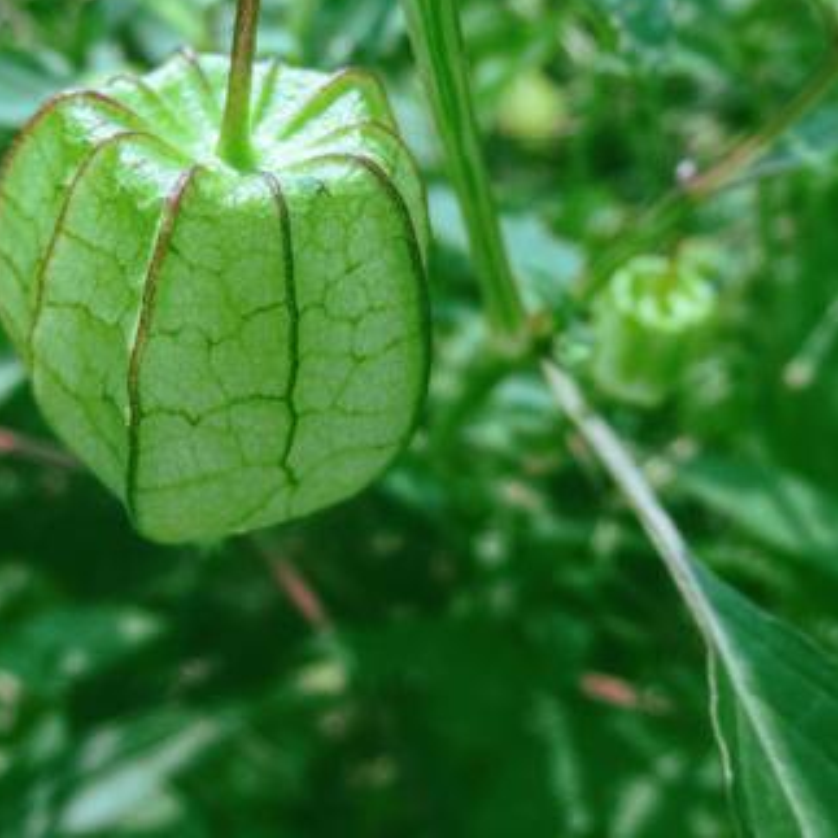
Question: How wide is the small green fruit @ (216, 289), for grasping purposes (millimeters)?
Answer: Approximately 24mm.

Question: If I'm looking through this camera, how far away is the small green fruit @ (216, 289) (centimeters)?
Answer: The camera is 12.9cm from the small green fruit @ (216, 289).

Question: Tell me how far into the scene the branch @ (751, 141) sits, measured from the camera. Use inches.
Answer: Estimated at 5.9in.

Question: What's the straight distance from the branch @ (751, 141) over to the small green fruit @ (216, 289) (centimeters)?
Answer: ~4.2cm

